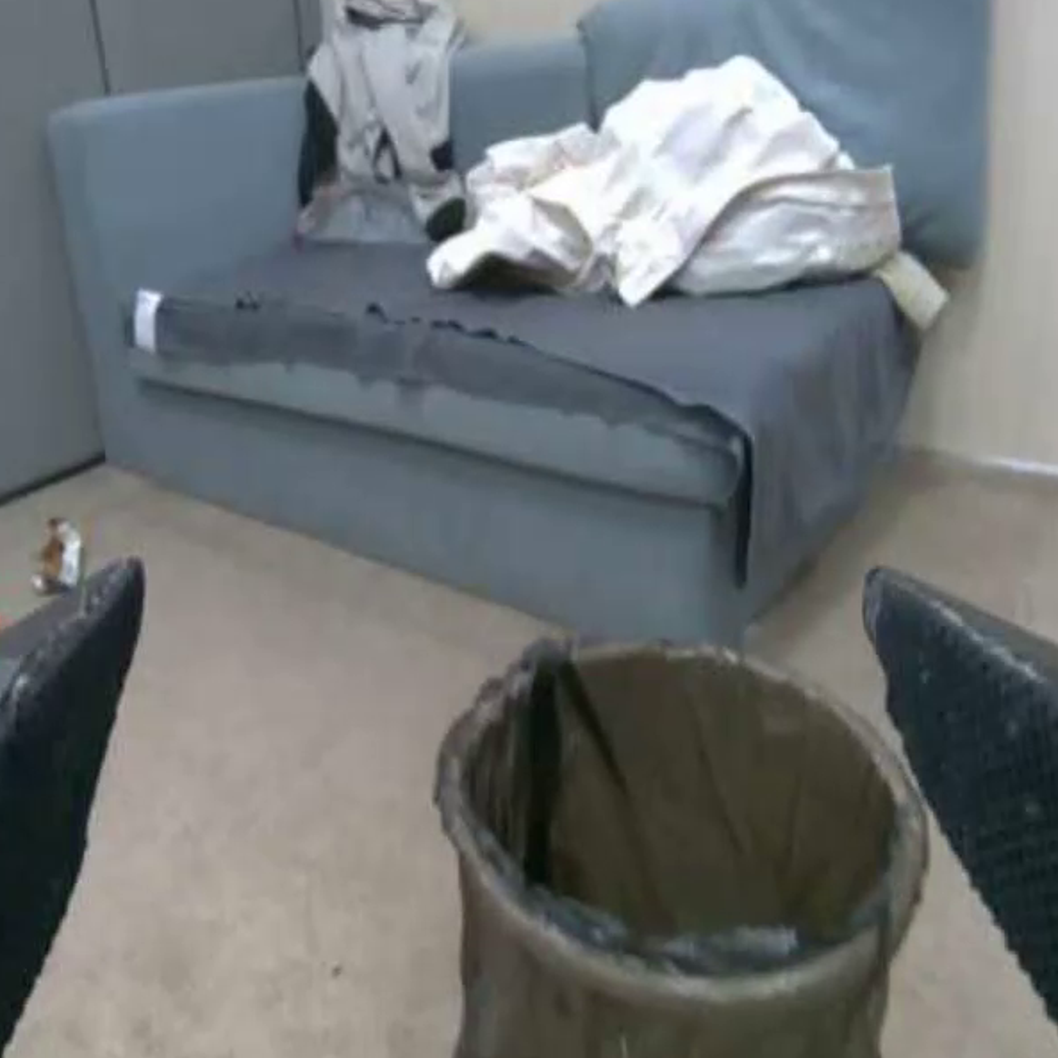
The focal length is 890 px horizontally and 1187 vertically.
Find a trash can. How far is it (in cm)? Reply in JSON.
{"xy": [684, 912], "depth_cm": 63.1}
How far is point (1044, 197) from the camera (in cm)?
134.0
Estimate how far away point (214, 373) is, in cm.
153.1
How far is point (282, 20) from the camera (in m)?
2.12
